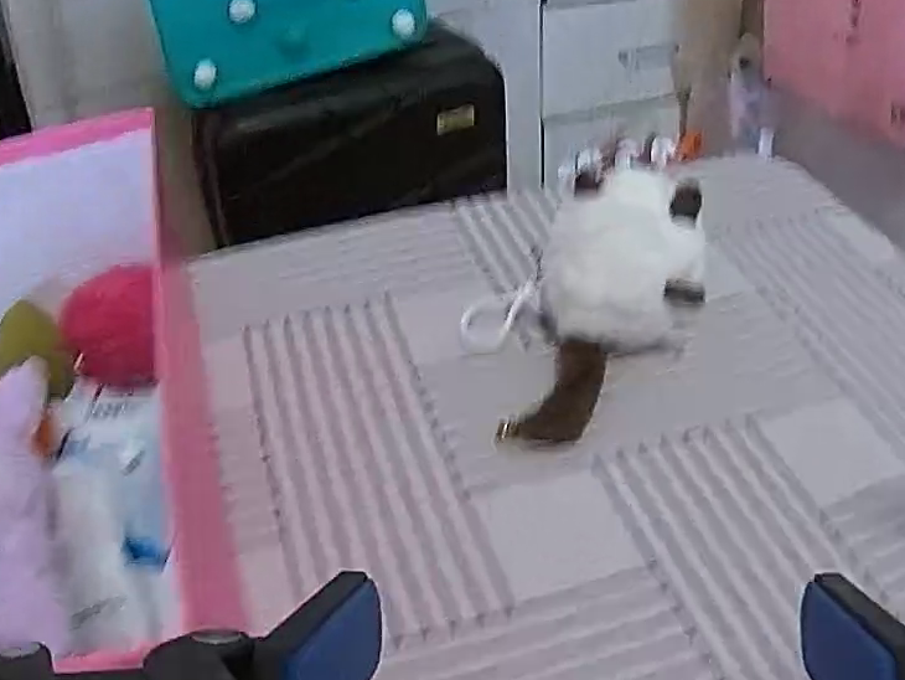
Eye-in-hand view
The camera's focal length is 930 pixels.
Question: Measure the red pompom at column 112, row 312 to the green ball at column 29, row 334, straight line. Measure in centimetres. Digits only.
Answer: 4.0

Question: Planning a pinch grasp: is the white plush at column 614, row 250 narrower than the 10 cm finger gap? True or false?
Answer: true

